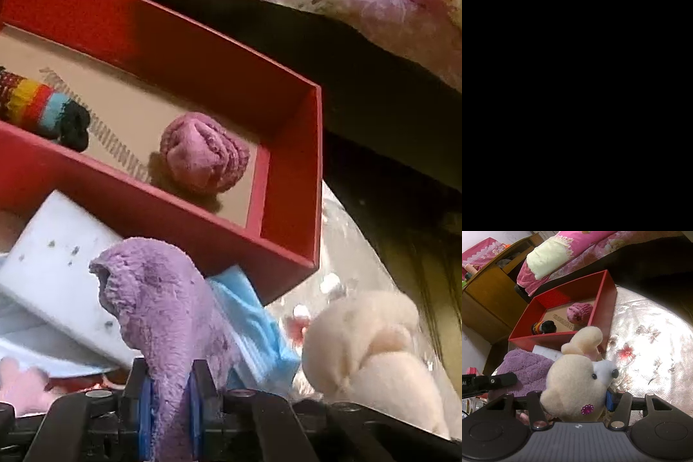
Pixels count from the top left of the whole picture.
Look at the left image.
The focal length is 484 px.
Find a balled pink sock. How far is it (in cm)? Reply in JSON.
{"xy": [204, 152], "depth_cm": 30.5}
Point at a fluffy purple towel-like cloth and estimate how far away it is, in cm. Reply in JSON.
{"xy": [159, 303], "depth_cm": 14.0}
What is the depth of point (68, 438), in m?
0.083
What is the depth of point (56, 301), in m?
0.236
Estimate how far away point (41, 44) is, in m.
0.359
